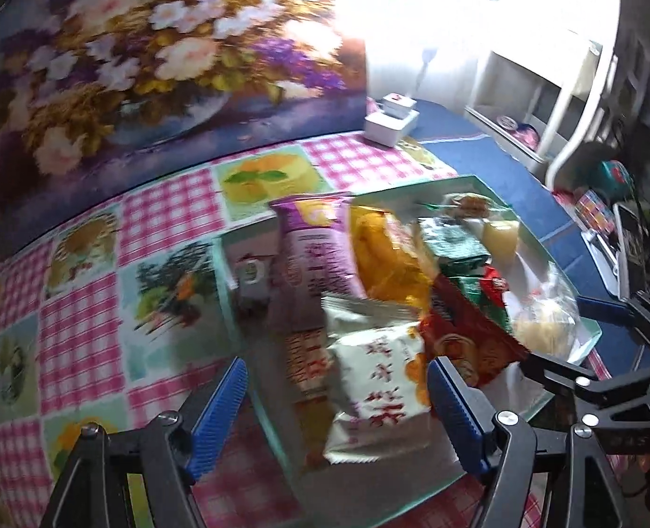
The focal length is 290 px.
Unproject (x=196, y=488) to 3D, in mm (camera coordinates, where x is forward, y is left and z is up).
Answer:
(135, 88, -146)

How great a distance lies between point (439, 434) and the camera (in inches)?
6.39

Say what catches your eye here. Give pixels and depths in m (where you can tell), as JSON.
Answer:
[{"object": "red packet", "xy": [468, 338], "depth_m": 0.143}, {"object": "pink checked tablecloth", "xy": [77, 319]}, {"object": "pink-purple bag", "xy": [313, 253], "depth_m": 0.173}, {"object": "yellow bag", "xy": [383, 258], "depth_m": 0.197}, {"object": "clear-wrapped bun", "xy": [543, 319]}]

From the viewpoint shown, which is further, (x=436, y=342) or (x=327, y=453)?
(x=436, y=342)

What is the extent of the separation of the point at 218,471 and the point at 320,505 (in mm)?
70

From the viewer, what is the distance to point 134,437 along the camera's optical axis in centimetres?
6.1

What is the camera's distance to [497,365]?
5.20 inches

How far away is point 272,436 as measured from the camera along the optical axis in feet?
0.454

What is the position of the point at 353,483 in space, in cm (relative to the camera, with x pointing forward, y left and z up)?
(14.3, -1.7, -13.7)

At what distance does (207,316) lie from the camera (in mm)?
214

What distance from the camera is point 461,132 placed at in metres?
0.438

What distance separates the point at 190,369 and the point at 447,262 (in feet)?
0.705

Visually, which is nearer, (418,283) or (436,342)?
(436,342)

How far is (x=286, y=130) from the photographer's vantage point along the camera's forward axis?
0.360 metres

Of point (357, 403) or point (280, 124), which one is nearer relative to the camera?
point (357, 403)

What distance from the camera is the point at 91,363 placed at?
179 millimetres

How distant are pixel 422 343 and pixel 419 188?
7.06 inches

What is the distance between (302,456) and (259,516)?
0.053 metres
